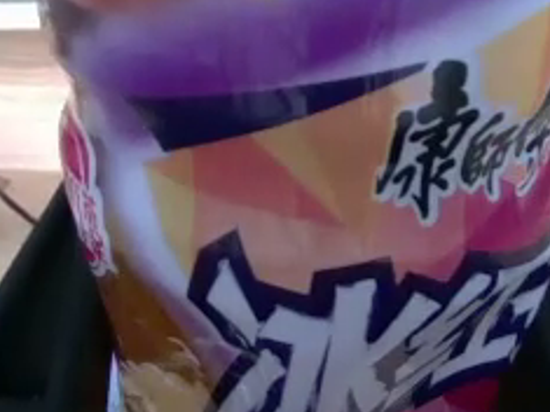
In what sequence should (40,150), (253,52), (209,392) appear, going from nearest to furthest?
(253,52) < (209,392) < (40,150)

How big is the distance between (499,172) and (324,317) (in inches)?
0.87

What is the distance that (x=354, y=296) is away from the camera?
76 mm

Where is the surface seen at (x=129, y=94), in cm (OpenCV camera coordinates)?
(-1.3, -1.0, 6.9)

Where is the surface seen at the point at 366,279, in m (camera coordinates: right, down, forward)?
(0.009, 0.007, 0.075)

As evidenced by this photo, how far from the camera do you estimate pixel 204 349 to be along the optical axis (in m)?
0.08

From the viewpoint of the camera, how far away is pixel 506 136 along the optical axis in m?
0.07

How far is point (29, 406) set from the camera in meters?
0.08

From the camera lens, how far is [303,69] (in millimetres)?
64

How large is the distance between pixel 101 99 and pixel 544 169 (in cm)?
4.4

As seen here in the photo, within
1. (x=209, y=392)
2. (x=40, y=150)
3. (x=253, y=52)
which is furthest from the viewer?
(x=40, y=150)

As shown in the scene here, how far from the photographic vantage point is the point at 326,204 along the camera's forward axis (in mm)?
71

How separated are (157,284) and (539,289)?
4.4cm

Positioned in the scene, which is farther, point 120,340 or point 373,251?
point 120,340

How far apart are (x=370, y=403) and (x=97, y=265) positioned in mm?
35

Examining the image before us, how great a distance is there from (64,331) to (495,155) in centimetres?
5.1

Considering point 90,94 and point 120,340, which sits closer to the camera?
point 90,94

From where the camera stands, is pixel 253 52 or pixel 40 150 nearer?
pixel 253 52

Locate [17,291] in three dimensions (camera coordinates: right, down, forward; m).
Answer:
(-0.031, 0.010, 0.091)

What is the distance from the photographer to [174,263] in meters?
0.08

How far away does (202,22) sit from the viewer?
0.207 feet

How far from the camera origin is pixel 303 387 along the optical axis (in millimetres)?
82

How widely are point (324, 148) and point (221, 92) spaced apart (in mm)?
10
